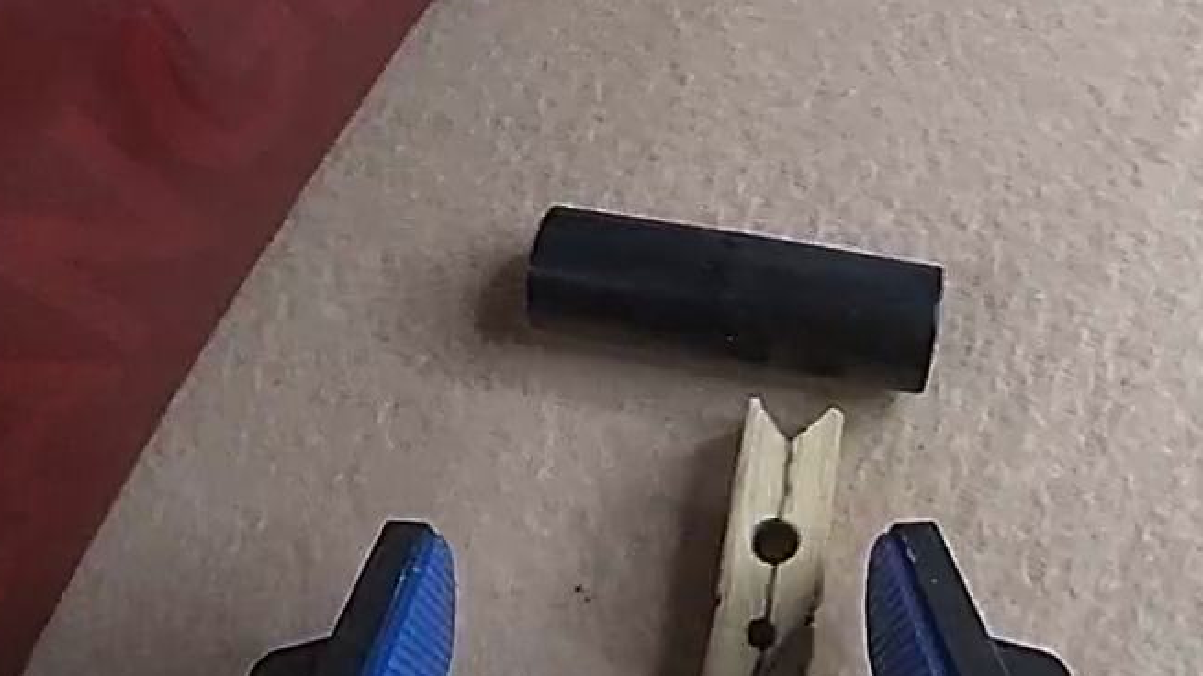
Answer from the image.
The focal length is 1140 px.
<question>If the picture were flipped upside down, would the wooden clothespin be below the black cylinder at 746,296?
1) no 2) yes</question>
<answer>1) no</answer>
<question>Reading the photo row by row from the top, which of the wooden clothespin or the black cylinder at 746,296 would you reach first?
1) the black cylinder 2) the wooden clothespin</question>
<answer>1) the black cylinder</answer>
